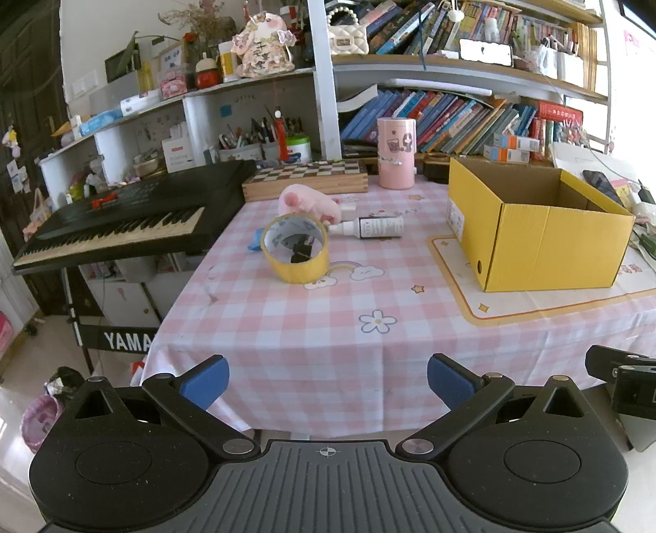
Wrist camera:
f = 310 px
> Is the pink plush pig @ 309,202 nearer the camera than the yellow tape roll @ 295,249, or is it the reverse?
The yellow tape roll.
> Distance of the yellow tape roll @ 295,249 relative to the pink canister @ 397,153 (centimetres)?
About 37.7 centimeters.
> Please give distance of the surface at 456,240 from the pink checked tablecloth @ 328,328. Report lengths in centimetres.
About 26.3 centimeters.
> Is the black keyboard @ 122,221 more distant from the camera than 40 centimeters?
Yes.
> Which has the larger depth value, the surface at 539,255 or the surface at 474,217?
The surface at 474,217.
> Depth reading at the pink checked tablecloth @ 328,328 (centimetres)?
About 32.3 centimeters.
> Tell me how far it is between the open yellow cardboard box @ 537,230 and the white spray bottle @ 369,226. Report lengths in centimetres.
About 24.7 centimeters.
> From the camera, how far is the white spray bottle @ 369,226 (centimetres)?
About 45.8 centimeters.
